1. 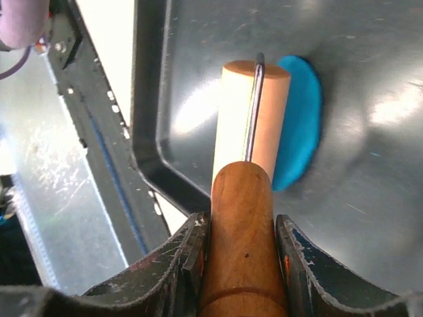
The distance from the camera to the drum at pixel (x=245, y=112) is 7.7in.
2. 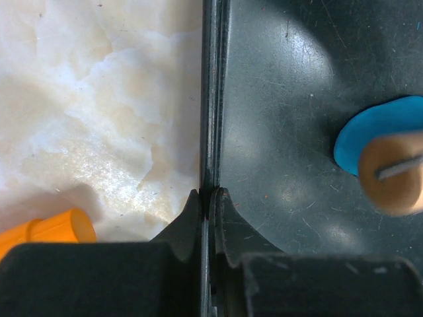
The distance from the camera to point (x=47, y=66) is 5.0in.
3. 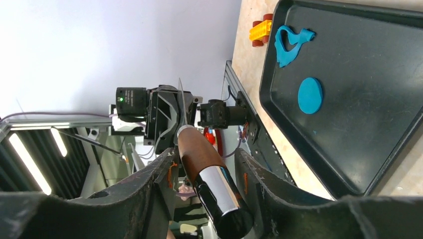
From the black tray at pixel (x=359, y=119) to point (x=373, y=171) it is 2.7in.
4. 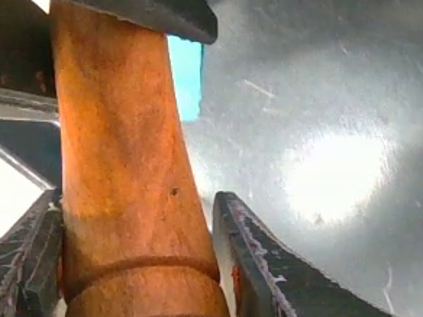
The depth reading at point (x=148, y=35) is 5.6in.
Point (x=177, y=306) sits 4.1in from the camera.
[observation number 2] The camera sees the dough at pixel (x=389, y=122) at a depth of 6.3in.
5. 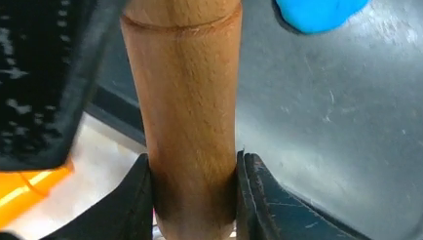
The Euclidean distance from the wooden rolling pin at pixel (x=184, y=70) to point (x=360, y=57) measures 7.7in.
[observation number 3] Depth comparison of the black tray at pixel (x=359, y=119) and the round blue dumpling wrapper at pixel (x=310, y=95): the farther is the round blue dumpling wrapper.
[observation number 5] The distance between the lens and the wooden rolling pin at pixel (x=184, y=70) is 3.7in.
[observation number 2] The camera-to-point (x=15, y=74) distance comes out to 4.9in.
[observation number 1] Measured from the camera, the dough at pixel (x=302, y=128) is 8.8in away.
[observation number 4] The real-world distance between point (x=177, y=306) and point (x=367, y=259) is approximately 5.2in.
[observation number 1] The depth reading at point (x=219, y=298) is 3.9in.
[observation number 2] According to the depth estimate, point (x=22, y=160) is 5.5in from the camera.
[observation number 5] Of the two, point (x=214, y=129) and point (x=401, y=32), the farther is point (x=401, y=32).
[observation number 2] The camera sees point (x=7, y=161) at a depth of 5.5in.
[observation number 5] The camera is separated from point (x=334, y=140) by 10.5in.
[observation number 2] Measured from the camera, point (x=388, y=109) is 6.4in away.
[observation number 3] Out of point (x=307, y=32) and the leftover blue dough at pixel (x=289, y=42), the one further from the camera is the leftover blue dough at pixel (x=289, y=42).
